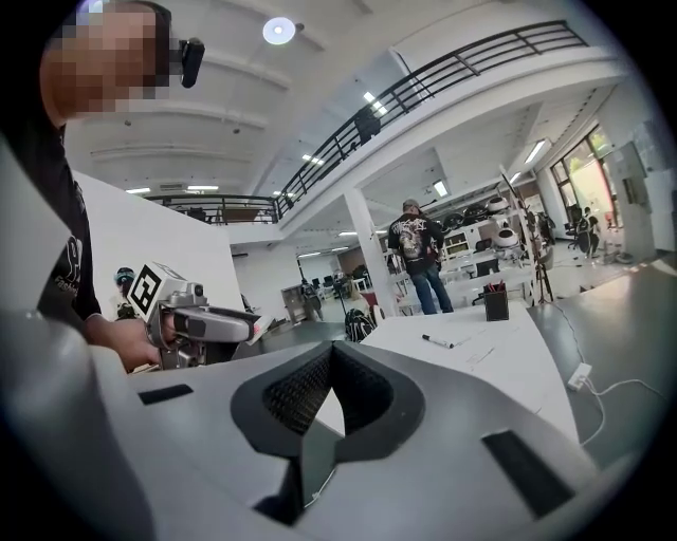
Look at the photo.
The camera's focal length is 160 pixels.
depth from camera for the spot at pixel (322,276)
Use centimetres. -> 584.1 cm, roughly.
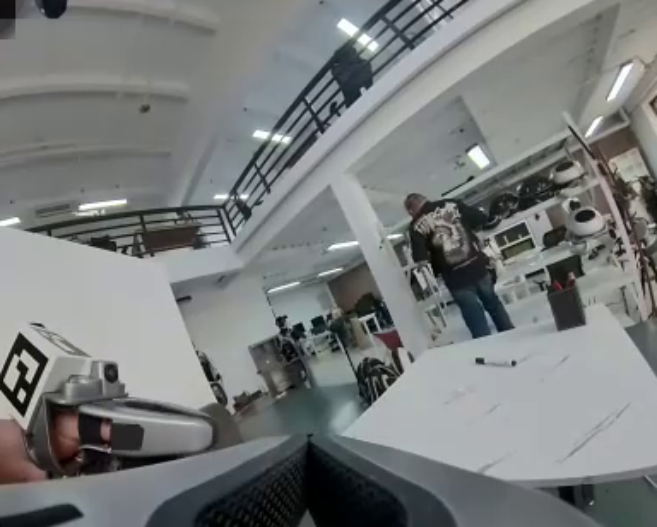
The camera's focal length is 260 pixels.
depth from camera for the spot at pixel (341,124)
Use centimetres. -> 262.9 cm, roughly.
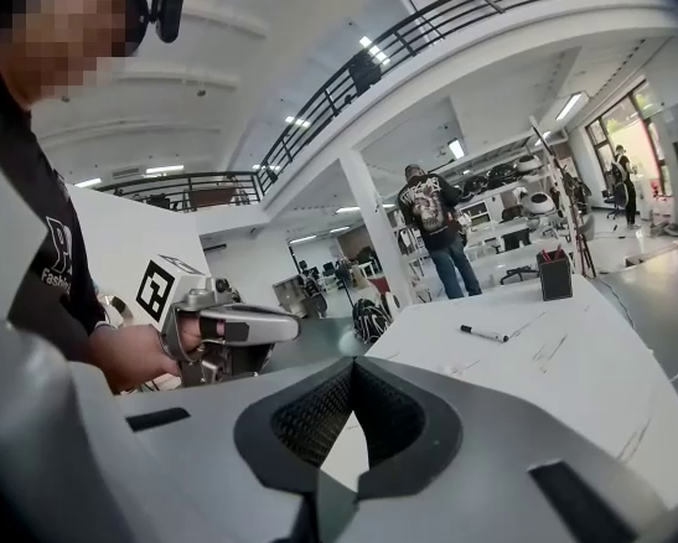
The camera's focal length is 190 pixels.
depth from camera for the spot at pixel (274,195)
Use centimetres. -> 345.6 cm, roughly.
